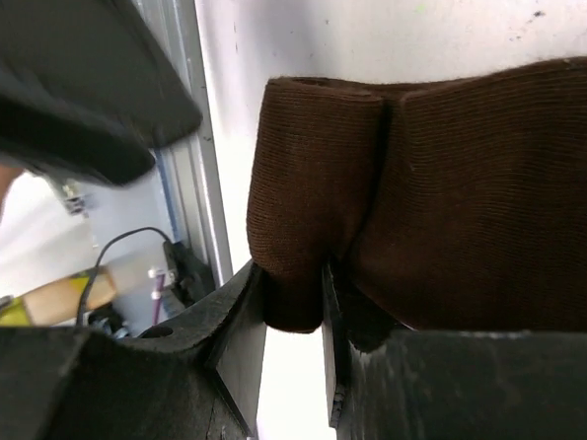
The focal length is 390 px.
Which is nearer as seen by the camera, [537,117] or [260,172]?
[537,117]

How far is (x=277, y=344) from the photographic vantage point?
9.34 inches

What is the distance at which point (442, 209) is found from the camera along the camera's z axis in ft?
0.337

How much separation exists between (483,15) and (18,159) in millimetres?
106

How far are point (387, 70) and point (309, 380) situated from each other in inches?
6.84

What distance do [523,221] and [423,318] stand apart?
4.5 centimetres

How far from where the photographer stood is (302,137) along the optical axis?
4.57 inches

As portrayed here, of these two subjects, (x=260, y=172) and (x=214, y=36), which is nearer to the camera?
(x=260, y=172)

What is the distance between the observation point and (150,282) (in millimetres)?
460

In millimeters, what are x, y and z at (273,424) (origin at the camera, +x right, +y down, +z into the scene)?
(-15, 154, 294)

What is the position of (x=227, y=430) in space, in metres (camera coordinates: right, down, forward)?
(-0.013, 0.042, 0.078)

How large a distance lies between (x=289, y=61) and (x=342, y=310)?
9.6 cm

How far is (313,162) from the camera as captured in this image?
0.117m

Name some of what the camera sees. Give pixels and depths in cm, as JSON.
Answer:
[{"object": "dark brown sock", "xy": [460, 194], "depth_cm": 9.8}]

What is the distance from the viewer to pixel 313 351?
0.205 meters

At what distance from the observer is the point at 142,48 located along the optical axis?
73 mm

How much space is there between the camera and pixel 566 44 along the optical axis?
75 mm

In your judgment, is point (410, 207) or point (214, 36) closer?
point (410, 207)
